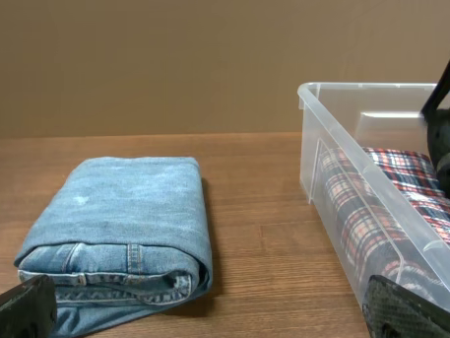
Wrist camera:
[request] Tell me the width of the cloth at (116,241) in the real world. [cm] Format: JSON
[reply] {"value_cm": 17.9}
